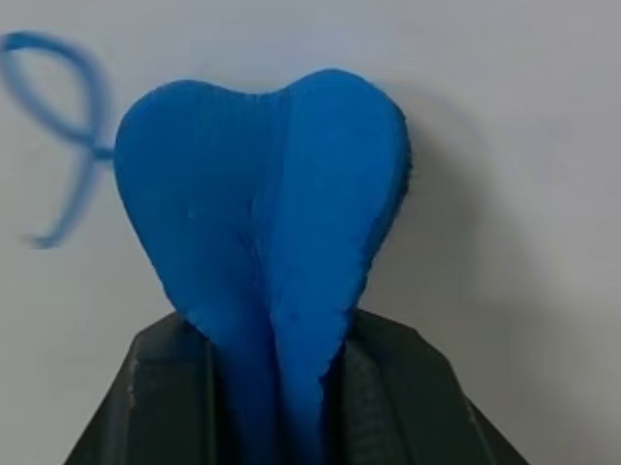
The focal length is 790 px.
Give me the depth of the eraser seen at (266,202). Answer in inches. Just the number.
3.6
The spot at pixel (226,102) — depth, in inches? Just the number.
3.6
What depth does the camera see the spot at pixel (48,122) at, in inches? Just the number.
4.1
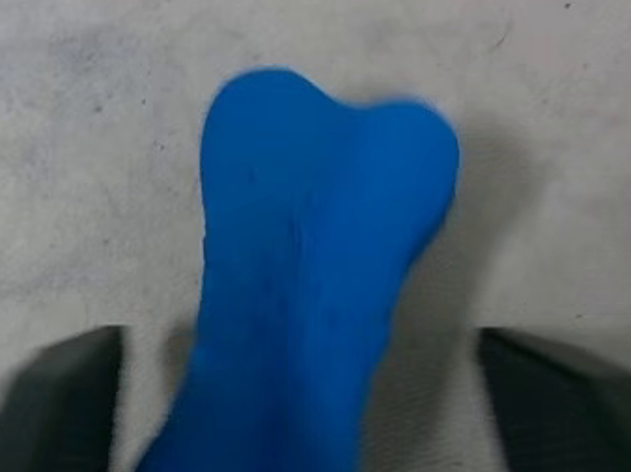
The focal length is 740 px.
Give me the depth of the eraser seen at (305,364). Answer in inches. Just the number.
3.6
The spot at pixel (75,94) — depth, in inches? Just the number.
4.9
What depth does the camera see the spot at pixel (435,243) at, in inches? Just the number.
4.5
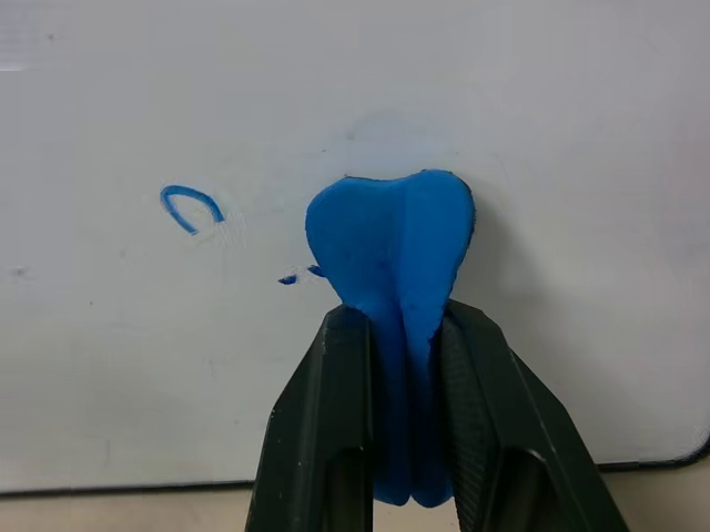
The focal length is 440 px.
Give me the depth of the blue eraser seen at (395,248). Answer in inches. Just the number.
3.5
The drawings seen at (191,206) — depth, in inches? Just the number.
4.2
What depth does the camera see the spot at pixel (509,109) at, in inches? Just the number.
3.6
